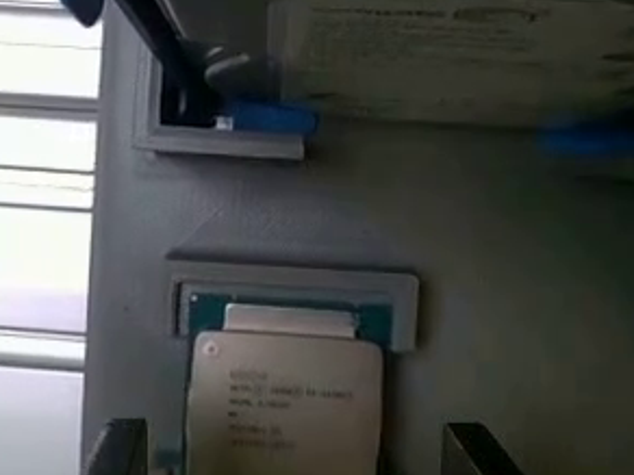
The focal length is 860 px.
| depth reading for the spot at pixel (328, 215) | 19.7 centimeters |
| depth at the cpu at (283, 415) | 18.4 centimeters |
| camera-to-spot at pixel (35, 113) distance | 19.7 centimeters |
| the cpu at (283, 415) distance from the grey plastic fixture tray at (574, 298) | 7.2 centimeters |
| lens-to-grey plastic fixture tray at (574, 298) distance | 20.1 centimeters |
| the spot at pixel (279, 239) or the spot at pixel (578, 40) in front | the spot at pixel (578, 40) |
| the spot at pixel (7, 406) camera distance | 20.2 centimeters |
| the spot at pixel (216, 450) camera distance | 18.4 centimeters |
